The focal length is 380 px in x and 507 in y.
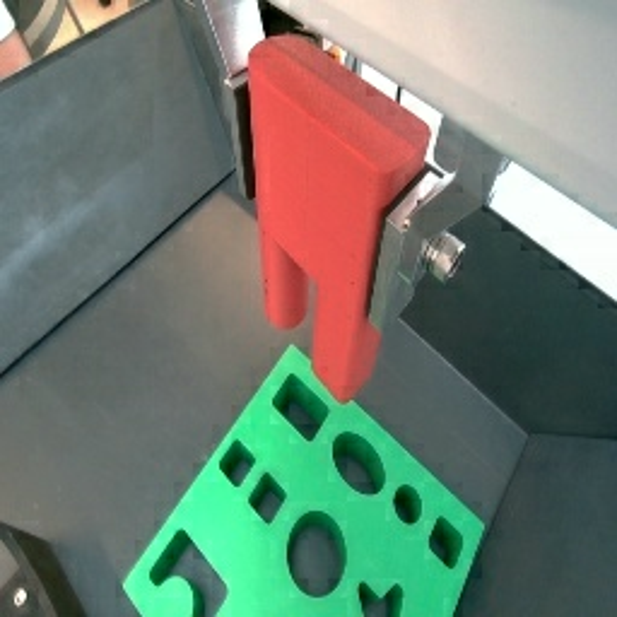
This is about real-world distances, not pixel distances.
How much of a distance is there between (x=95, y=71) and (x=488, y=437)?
1.965ft

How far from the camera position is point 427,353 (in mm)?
472

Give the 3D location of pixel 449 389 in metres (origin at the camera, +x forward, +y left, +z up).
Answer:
(0.452, -0.178, -0.073)

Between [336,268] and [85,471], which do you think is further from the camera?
[85,471]

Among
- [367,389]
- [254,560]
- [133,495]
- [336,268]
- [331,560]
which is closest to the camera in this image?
[336,268]

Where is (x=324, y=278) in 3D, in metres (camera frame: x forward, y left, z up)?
(0.140, -0.008, 0.008)

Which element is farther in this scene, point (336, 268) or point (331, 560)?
point (331, 560)

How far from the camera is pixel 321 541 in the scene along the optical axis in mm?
377

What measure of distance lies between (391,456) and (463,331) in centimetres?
15.1

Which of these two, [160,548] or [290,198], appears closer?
[290,198]

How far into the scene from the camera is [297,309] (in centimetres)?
18.7

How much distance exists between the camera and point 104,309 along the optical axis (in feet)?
1.603

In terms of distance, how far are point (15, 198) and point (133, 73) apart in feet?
0.639

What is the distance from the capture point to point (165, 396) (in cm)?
44.0

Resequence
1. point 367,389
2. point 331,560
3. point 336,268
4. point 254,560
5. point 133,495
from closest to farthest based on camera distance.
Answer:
1. point 336,268
2. point 254,560
3. point 331,560
4. point 133,495
5. point 367,389

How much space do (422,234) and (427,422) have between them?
366 mm

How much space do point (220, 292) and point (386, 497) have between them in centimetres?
28.4

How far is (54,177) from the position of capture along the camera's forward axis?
0.469 metres

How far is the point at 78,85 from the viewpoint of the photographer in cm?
48.1

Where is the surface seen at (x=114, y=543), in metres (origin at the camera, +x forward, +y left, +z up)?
(0.374, 0.187, -0.177)

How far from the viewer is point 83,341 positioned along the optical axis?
46.9 cm

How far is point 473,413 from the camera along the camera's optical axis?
0.439 m

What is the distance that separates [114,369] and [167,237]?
0.163 metres
